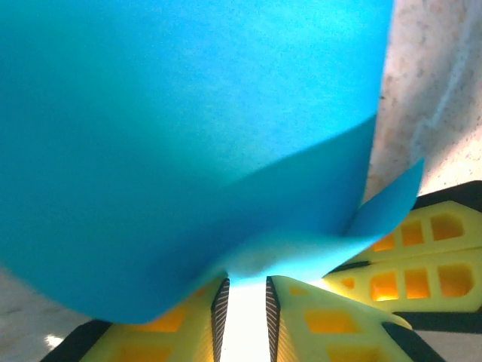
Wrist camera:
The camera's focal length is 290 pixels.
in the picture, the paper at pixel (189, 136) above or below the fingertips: above
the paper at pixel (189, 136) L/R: left
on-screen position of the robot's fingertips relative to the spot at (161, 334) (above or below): above
